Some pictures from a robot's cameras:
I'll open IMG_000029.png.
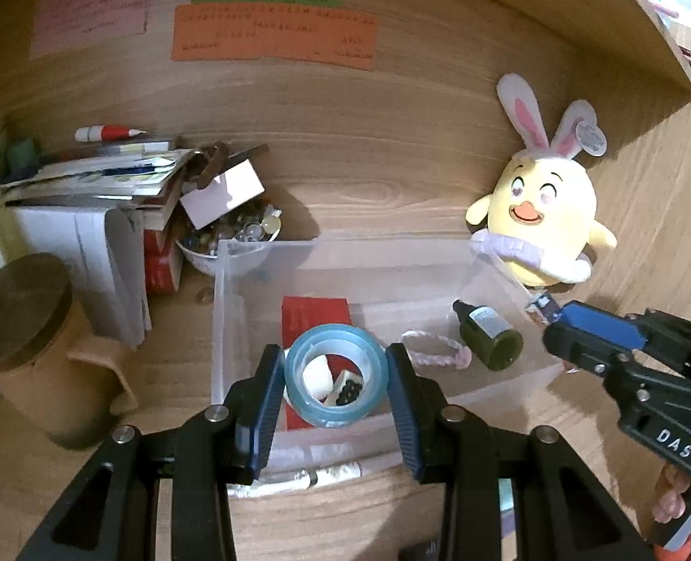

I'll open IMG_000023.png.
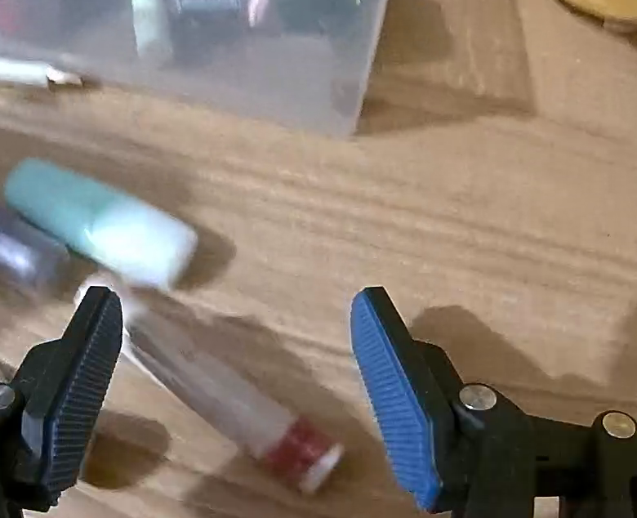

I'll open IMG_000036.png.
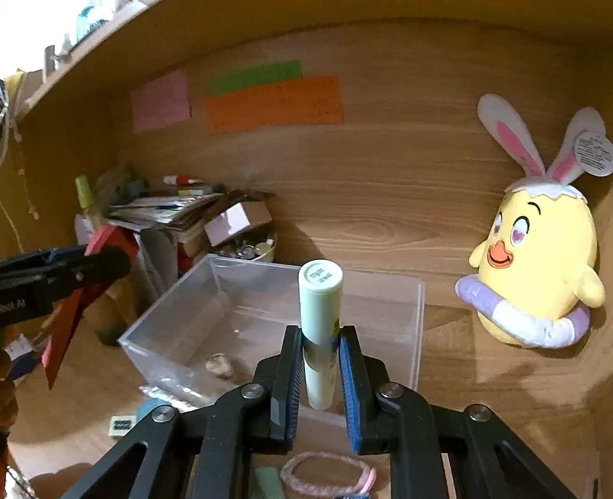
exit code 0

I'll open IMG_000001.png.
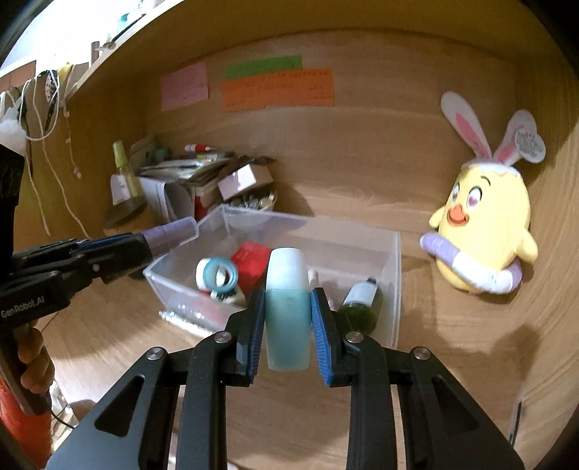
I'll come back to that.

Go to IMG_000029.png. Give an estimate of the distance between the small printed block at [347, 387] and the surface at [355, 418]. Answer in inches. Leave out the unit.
3.8
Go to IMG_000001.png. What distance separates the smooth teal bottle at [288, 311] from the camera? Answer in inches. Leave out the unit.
4.4
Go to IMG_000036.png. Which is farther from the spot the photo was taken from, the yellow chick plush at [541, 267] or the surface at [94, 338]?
surface at [94, 338]
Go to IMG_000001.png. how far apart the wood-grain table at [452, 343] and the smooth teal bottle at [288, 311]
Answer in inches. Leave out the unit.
8.7
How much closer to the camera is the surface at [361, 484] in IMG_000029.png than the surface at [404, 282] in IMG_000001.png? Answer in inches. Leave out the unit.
3.5
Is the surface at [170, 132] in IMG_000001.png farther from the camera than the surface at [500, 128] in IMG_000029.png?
Yes
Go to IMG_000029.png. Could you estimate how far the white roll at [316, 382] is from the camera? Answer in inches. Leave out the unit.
7.4
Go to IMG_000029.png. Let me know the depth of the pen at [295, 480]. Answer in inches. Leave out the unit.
6.8
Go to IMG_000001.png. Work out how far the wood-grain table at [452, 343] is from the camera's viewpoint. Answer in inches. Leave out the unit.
7.2
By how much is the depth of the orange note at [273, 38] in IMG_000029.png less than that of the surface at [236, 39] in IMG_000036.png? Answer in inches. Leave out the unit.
2.4
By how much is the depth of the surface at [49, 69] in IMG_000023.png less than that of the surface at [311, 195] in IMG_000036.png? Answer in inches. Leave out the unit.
8.7
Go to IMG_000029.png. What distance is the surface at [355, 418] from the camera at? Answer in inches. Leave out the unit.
4.3
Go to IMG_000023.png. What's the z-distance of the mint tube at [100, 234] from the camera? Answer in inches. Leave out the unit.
5.6
